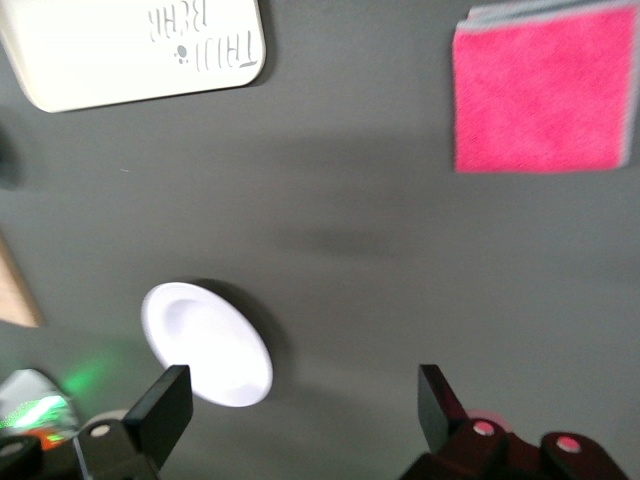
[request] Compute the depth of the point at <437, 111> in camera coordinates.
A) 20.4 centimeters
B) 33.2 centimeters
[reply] B
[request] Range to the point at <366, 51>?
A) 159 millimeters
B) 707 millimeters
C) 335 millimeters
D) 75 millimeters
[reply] C
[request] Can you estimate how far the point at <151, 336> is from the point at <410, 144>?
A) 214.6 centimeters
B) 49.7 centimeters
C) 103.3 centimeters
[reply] B
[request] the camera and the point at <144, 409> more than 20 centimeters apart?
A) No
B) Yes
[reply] A
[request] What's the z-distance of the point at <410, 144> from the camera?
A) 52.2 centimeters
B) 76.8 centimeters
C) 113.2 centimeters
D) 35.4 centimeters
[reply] D
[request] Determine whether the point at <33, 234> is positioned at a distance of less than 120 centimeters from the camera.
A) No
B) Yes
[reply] B
